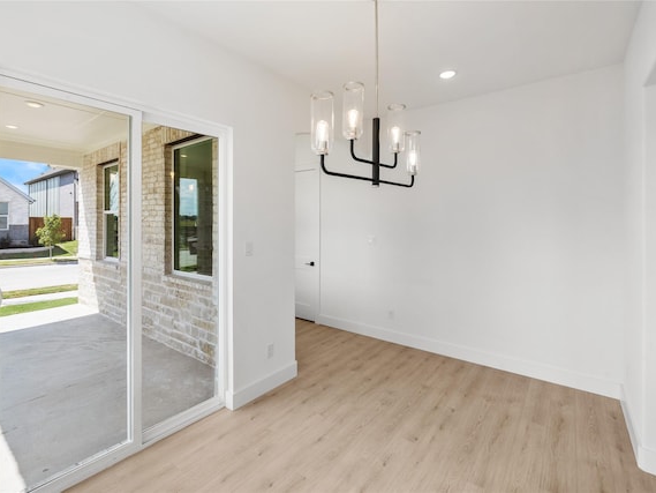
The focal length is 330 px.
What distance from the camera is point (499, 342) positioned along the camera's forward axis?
11.4 feet

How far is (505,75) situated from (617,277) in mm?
2023

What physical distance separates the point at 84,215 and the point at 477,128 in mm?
3572

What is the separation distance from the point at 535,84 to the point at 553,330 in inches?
92.3

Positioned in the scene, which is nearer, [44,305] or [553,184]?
[44,305]

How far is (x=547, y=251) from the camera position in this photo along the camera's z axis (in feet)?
10.5

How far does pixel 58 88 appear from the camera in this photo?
1.84 m

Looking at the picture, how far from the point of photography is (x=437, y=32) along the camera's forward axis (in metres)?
2.37

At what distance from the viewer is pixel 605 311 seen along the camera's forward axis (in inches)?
116

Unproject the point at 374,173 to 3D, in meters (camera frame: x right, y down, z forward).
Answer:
(0.28, -0.44, 2.01)

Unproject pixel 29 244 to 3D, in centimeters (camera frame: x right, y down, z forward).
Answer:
(-166, -1, 186)

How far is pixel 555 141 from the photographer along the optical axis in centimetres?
311

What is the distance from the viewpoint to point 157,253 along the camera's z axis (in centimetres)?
245

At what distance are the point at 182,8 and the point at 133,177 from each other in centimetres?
110

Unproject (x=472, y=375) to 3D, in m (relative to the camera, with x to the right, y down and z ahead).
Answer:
(1.43, 1.28, 3.32)

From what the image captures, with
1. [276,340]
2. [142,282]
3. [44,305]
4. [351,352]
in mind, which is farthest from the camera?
[351,352]

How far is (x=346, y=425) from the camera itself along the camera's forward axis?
8.14ft

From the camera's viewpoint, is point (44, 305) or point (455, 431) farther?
point (455, 431)

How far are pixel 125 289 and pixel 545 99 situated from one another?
388 centimetres

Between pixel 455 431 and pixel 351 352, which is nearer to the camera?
pixel 455 431

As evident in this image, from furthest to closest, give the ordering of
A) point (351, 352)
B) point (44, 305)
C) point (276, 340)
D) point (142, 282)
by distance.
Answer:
point (351, 352)
point (276, 340)
point (142, 282)
point (44, 305)

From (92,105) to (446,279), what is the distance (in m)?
3.50

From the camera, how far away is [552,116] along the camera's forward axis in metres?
3.11
